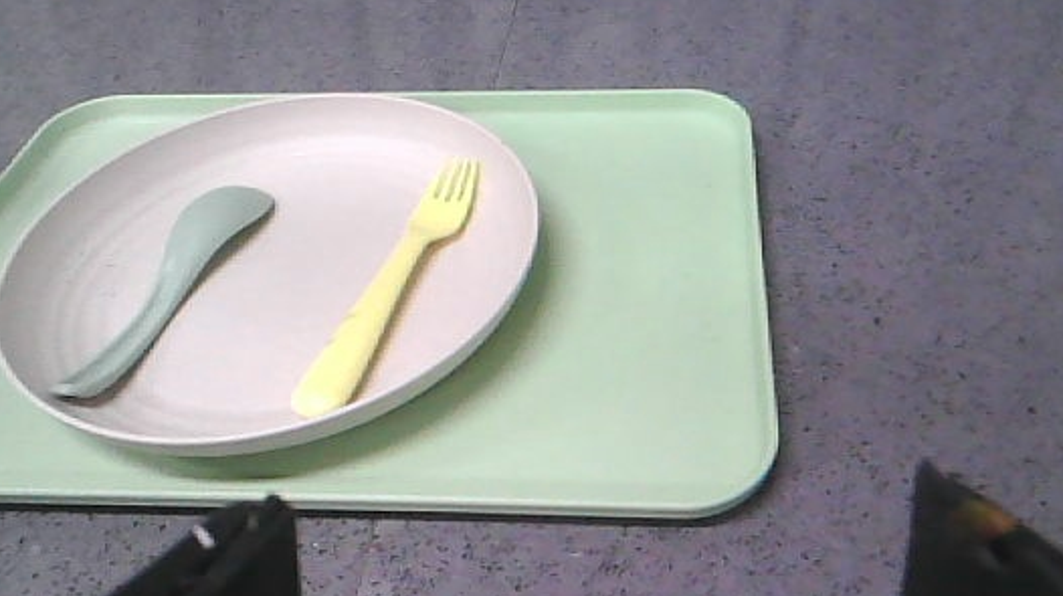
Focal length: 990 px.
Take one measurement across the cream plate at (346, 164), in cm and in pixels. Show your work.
Physical span ≈ 21.8 cm
Edge pixels: (3, 364), (532, 187)
Span in the image = √((532 - 3)² + (364 - 187)²) = 558 px
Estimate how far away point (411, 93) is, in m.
0.547
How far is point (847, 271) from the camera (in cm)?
43.3
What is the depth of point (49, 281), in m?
0.432
